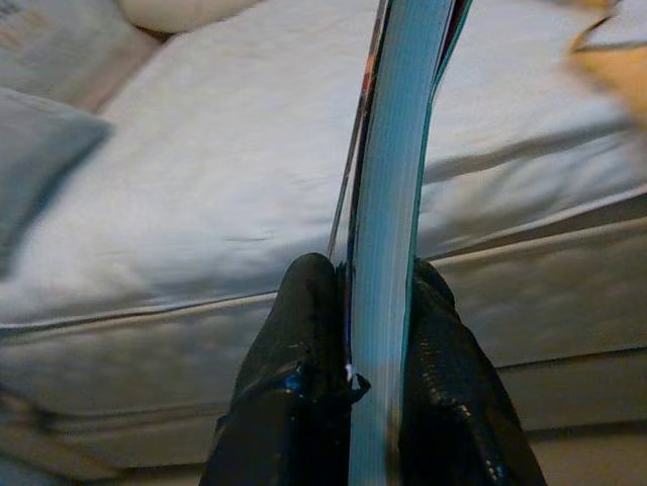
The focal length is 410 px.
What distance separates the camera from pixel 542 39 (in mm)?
508

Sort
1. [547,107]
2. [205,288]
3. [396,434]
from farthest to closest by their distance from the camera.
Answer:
[205,288]
[547,107]
[396,434]

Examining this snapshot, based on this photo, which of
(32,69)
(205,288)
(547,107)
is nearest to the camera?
(547,107)

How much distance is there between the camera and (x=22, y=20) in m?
0.986

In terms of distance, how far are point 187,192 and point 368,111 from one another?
0.547 m

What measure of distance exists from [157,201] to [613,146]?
55.5cm

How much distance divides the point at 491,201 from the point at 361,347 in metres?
0.408

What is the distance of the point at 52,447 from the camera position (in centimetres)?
85.9

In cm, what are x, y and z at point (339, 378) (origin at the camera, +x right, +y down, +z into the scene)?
(0.2, 2.1, 6.3)

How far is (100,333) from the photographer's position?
1.898 ft

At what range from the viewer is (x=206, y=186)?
0.570 metres

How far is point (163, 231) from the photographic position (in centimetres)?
54.3

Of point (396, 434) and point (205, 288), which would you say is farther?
point (205, 288)

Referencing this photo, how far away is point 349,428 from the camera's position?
0.063 m

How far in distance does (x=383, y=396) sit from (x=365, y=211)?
29 mm

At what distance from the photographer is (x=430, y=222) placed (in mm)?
445

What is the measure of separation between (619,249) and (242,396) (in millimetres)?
506

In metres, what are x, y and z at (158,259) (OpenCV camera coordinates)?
(-0.213, 0.026, 0.528)

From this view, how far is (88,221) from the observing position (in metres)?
0.615

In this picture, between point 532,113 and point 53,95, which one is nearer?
point 532,113

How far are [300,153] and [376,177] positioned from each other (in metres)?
0.486

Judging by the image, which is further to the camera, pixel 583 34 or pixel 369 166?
pixel 583 34

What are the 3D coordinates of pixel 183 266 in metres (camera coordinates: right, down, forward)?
(-0.176, 0.034, 0.517)
